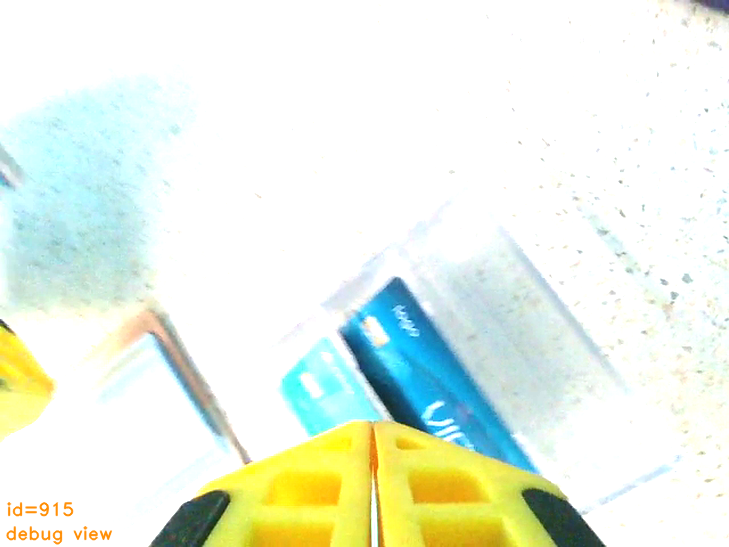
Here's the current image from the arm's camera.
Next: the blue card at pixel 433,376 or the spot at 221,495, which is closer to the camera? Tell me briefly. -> Going with the spot at 221,495.
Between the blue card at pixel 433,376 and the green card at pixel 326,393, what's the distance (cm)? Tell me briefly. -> approx 4.5 centimetres
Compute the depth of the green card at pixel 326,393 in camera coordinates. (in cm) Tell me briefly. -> Close to 17.3 centimetres.
